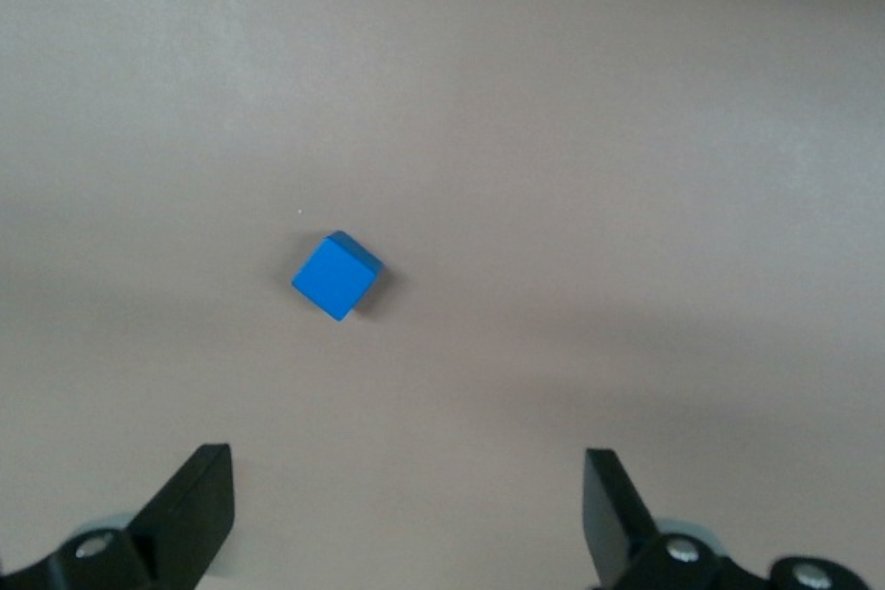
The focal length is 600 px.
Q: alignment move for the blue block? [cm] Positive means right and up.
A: (-7.3, 0.5)
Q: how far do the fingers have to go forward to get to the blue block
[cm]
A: 30.7
